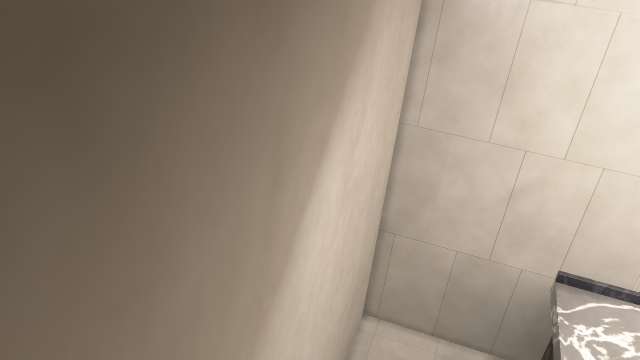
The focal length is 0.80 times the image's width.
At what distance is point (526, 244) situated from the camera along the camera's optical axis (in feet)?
8.128

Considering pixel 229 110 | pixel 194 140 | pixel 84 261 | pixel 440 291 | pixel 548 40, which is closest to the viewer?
pixel 84 261

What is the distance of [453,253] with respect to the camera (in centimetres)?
263.8

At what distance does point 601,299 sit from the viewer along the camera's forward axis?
81.25 inches

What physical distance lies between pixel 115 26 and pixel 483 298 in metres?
2.606

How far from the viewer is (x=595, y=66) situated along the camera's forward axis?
2020mm

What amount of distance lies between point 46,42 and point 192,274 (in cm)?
39.3

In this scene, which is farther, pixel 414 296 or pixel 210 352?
pixel 414 296

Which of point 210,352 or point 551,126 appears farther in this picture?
point 551,126

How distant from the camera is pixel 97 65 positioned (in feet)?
1.375

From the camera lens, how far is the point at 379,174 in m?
2.218

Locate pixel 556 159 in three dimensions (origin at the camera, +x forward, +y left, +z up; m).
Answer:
(2.240, -1.023, 0.089)

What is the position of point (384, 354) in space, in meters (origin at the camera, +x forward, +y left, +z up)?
(2.800, -0.349, -0.944)

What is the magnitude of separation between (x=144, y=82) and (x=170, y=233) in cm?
19.5

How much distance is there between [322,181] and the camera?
1258 mm

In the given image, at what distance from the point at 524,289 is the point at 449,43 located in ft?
4.250

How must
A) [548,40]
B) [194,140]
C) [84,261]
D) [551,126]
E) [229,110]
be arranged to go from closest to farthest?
[84,261] → [194,140] → [229,110] → [548,40] → [551,126]

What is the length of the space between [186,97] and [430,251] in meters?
2.281

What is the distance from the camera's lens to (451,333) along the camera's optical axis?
2887 mm

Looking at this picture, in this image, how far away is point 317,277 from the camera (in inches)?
58.83

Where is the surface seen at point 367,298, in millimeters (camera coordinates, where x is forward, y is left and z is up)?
(2972, -273, -680)

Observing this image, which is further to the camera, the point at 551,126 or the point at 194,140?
the point at 551,126

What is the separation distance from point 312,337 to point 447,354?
57.37 inches
